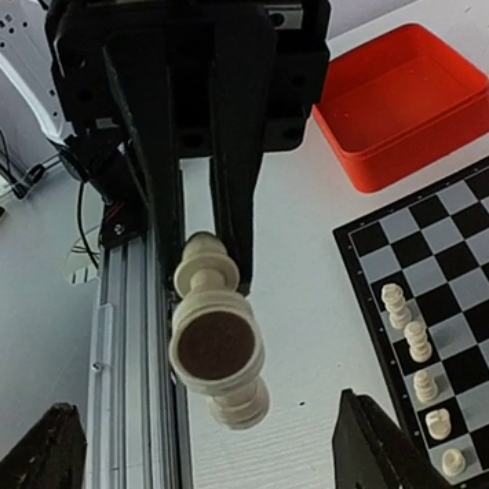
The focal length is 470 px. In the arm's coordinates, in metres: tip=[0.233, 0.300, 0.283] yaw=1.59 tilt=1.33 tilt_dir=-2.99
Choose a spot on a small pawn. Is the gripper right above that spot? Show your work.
Small pawn: pixel (416, 329)
Spot straight below the gripper: (213, 429)
Offset right in the picture ≈ 0.049 m
Offset up in the picture ≈ 0.122 m
Picture right, in the arm's axes = (cos(yaw), sin(yaw)) = (cos(1.59), sin(1.59)) = (-0.019, 1.000)
Picture up, in the arm's axes = (-sin(yaw), cos(yaw)) = (-1.000, -0.019)
Move = offset right × picture right + offset up × picture up = 0.049 × (-0.019, 1.000) + 0.122 × (-1.000, -0.019) = (-0.123, 0.047) m
Goal = tip + move = (0.233, 0.300) + (-0.123, 0.047) = (0.110, 0.347) m
Length of the move = √((-0.123)² + 0.047²) = 0.132 m
Lined up (within 0.02 m)? 0.132 ≥ 0.02, so no
